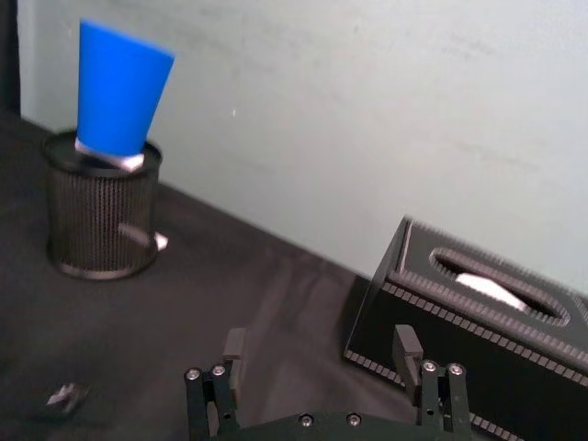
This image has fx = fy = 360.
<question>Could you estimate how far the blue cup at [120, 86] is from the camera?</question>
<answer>24.0cm or so.</answer>
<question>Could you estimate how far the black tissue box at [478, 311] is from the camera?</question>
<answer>25.1cm or so.</answer>
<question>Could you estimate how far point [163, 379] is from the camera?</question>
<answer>23.7cm or so.</answer>
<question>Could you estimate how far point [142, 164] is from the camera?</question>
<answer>27.7cm or so.</answer>
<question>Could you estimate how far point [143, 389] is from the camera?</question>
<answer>22.8cm or so.</answer>
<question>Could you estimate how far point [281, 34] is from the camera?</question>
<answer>64.0cm or so.</answer>
